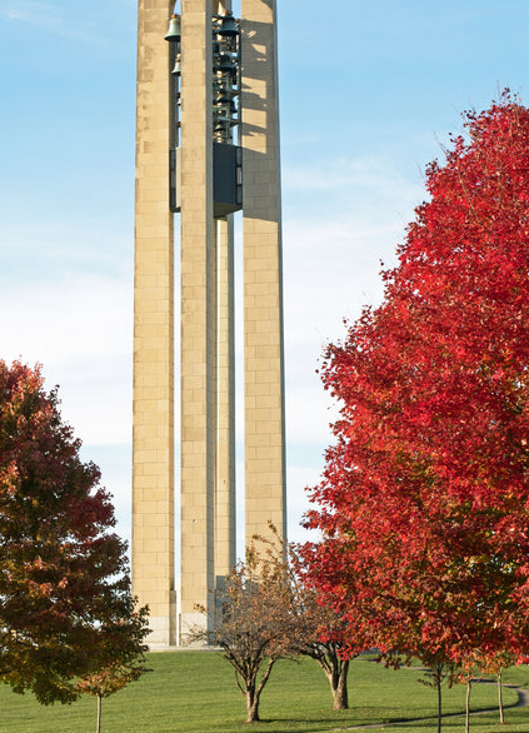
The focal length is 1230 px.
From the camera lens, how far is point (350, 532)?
81.5 ft

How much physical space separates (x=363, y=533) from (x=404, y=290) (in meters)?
4.79

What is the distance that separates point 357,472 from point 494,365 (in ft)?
12.9

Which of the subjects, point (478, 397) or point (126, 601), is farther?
point (126, 601)

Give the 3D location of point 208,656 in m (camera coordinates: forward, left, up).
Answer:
(76.82, 3.44, -17.62)

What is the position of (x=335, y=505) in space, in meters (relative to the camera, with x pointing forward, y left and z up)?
(24.01, -1.38, -2.68)

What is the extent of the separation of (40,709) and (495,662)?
39.7m

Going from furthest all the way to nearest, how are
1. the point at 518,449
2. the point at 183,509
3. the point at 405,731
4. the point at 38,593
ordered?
1. the point at 183,509
2. the point at 405,731
3. the point at 38,593
4. the point at 518,449

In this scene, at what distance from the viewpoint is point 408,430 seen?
21596 mm

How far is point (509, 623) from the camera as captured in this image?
68.4ft

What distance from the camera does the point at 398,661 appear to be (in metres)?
24.6

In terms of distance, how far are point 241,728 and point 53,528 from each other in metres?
15.9

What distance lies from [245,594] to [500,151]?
30127 millimetres

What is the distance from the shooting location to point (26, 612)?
31.2m

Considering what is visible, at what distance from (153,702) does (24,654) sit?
28006 mm

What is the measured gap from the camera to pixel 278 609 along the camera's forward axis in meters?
46.0

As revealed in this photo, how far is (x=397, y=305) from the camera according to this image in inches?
921

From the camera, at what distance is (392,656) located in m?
26.5

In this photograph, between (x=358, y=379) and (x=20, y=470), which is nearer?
(x=358, y=379)

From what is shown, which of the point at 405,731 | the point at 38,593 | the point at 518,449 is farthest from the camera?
the point at 405,731

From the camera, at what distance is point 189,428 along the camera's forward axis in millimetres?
79713

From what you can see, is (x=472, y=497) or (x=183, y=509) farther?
(x=183, y=509)

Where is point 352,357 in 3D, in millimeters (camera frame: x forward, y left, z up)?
(24056, -1713, 190)
